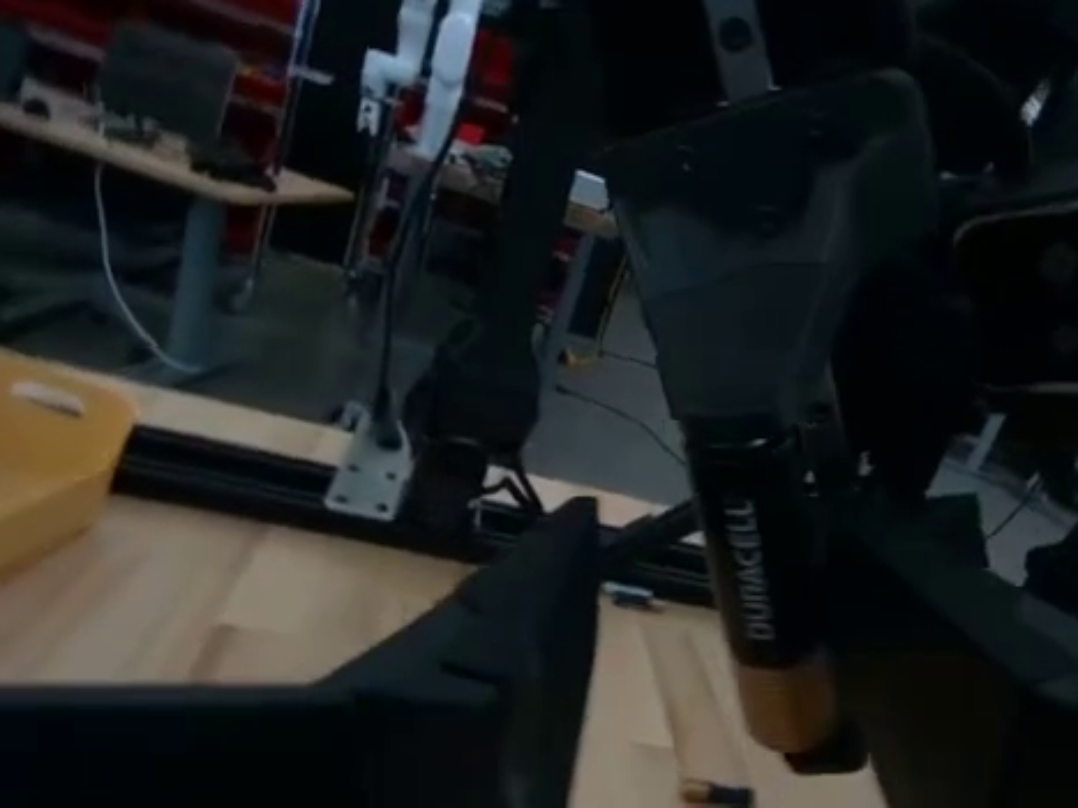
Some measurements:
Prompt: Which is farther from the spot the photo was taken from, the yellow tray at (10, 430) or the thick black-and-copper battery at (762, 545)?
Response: the yellow tray

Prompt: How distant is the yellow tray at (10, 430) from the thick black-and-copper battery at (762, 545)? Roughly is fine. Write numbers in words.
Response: fifty-seven centimetres

